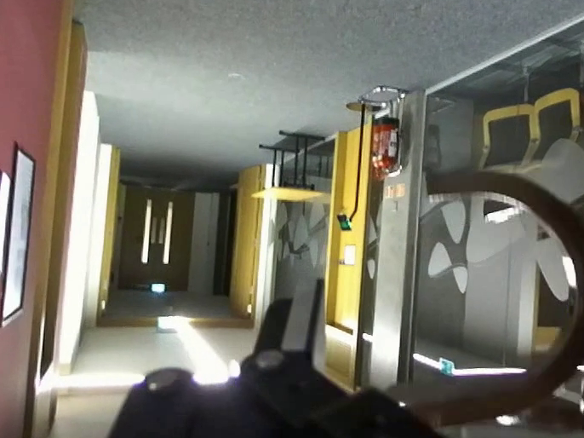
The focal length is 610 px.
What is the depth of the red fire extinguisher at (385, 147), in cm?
584.6
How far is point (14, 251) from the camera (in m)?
2.30
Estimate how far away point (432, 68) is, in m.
4.63
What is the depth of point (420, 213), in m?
5.61
